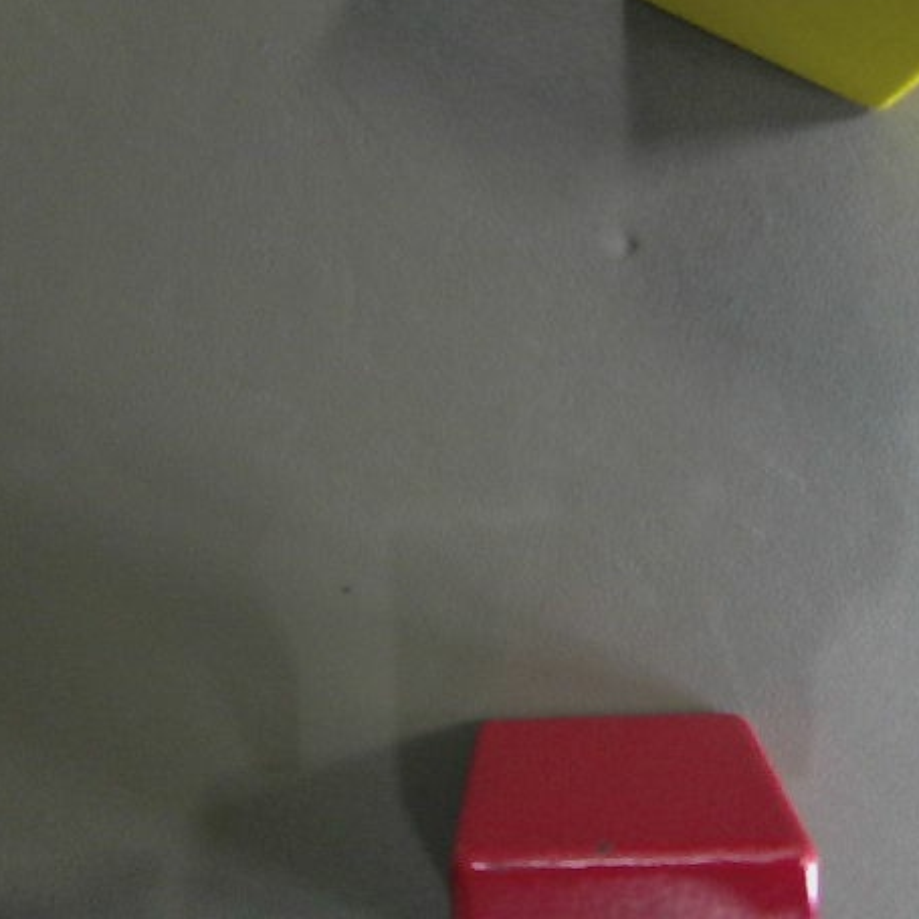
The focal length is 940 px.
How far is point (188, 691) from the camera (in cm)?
17.2
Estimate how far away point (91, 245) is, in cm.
16.5
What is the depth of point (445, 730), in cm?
17.2
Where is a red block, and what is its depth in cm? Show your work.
Position in the image: (594, 817)
Opposite edges: (461, 817), (794, 817)
Size in the image = 794 - 461 = 333 px
Physical size ≈ 4.7 cm
Depth = focal length · physical size / size in the image = 940 · 4.7 / 333 = 13.3 cm
